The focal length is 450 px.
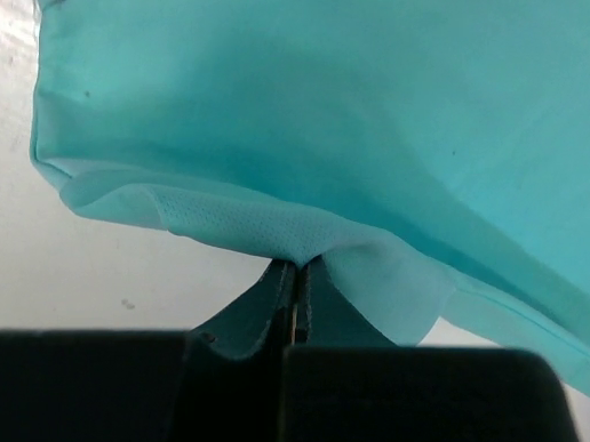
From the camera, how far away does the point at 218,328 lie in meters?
0.08

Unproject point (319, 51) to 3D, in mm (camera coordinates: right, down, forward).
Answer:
(13, -89, 231)

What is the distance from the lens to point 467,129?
10.72 inches

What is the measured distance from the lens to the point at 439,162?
0.922 ft

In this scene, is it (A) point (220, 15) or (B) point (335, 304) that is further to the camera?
(A) point (220, 15)

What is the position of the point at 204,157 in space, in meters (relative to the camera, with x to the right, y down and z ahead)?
(-0.050, -0.036, 0.249)

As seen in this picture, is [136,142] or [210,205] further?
[136,142]

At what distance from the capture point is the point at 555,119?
0.923 feet

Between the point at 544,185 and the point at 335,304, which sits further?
the point at 544,185

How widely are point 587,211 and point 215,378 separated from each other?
37.2cm

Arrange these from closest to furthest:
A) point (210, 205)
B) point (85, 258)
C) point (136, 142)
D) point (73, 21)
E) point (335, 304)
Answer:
1. point (335, 304)
2. point (210, 205)
3. point (73, 21)
4. point (136, 142)
5. point (85, 258)

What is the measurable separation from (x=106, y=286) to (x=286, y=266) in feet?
0.64

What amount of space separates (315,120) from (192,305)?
0.15 metres

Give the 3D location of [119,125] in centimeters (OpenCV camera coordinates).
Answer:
(-9.0, -4.9, 23.2)

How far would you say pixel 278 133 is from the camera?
0.25 m

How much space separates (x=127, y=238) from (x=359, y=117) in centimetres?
15.2

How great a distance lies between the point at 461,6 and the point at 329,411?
25.4 cm

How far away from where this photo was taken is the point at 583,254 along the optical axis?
1.171 feet

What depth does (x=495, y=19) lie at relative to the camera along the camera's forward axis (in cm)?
23.9

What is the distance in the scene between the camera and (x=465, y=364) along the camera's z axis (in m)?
0.03

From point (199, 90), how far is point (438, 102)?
137mm

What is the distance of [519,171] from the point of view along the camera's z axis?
0.30 metres

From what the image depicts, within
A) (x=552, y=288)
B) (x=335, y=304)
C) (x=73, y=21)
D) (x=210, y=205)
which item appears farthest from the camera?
(x=552, y=288)
